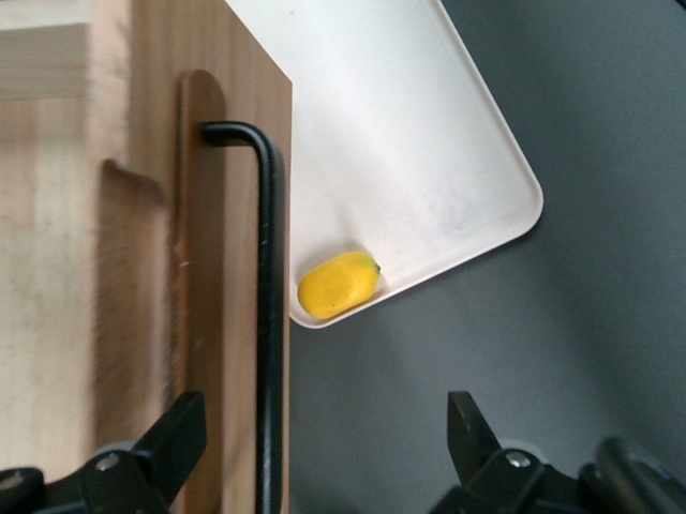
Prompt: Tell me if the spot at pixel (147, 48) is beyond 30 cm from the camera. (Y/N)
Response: N

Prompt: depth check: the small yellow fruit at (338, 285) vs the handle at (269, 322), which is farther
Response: The small yellow fruit

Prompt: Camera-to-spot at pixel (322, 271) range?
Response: 38.3 cm

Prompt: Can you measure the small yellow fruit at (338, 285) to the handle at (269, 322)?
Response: 23.1 cm

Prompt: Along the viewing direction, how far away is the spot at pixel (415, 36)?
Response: 40.0 cm

